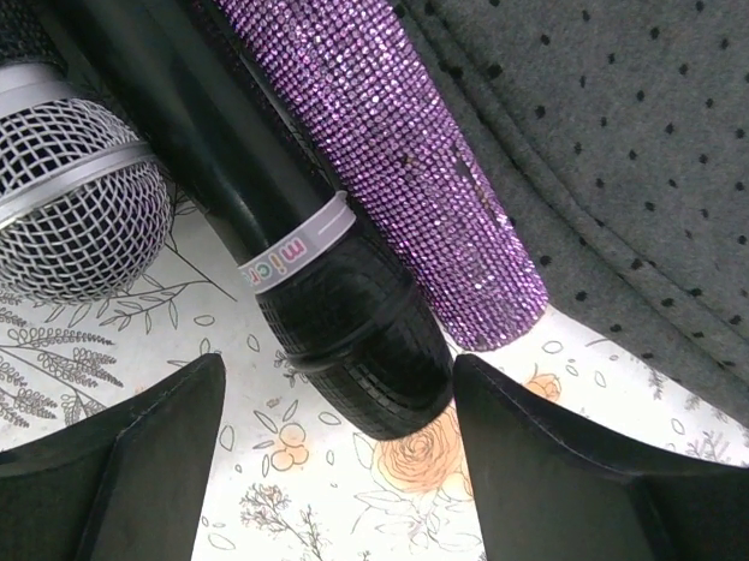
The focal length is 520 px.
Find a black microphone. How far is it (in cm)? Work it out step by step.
Pixel: (348, 315)
Opposite edges: (213, 227), (315, 152)
Size in pixels = sqrt((315 - 213)^2 + (227 - 152)^2) = 127 px
True size ≈ 3.5 cm
Depth = focal length * true size / size in pixels = 520 * 3.5 / 127 = 14.3 cm
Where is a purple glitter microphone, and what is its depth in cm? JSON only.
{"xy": [333, 51], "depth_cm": 13.3}
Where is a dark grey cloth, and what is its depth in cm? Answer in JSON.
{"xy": [655, 114], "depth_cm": 19.3}
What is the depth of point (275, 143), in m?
0.14
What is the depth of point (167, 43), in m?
0.13
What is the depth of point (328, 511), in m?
0.19
